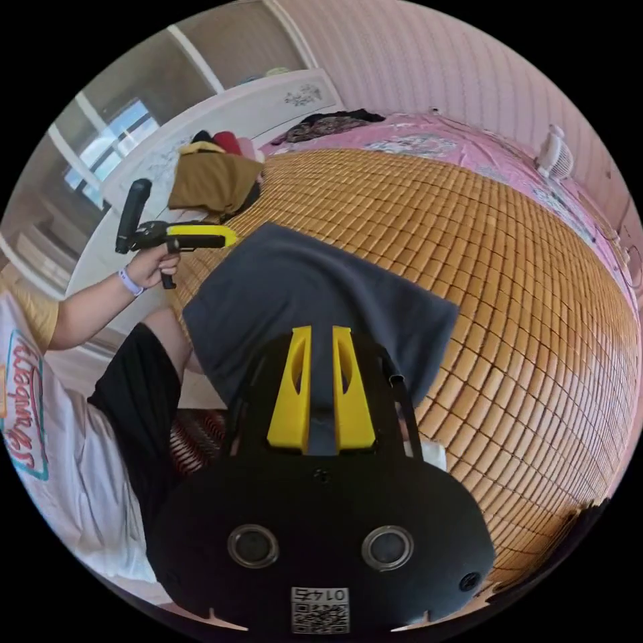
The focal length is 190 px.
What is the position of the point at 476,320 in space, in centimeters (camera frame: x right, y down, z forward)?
(21.3, -1.0, 20.7)

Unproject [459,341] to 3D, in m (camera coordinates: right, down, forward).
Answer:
(0.179, 0.018, 0.206)

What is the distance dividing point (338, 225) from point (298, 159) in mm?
562

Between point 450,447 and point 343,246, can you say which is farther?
point 343,246

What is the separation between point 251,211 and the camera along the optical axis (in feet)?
1.62

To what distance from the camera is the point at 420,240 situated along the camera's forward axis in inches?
11.42

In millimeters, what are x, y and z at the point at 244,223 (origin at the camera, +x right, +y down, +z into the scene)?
(-222, -299, 463)

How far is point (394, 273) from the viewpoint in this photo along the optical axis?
26.9cm

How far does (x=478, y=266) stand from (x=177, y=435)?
0.68 metres

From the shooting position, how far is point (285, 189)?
0.49 metres

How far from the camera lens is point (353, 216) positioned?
358 mm

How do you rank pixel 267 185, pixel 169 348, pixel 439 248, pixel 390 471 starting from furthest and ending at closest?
1. pixel 267 185
2. pixel 169 348
3. pixel 439 248
4. pixel 390 471

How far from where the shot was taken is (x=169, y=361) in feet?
1.18

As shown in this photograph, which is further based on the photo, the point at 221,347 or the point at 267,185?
the point at 267,185

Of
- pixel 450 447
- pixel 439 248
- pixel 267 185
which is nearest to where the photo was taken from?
pixel 450 447

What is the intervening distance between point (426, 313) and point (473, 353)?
8.4 cm

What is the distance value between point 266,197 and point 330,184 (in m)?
0.21

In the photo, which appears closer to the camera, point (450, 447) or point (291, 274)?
point (450, 447)

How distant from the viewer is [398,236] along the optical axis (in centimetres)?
30.8

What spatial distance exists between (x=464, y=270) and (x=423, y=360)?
0.17 metres

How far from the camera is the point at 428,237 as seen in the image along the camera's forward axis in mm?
287

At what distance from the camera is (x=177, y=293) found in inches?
17.46

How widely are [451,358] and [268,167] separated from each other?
998mm
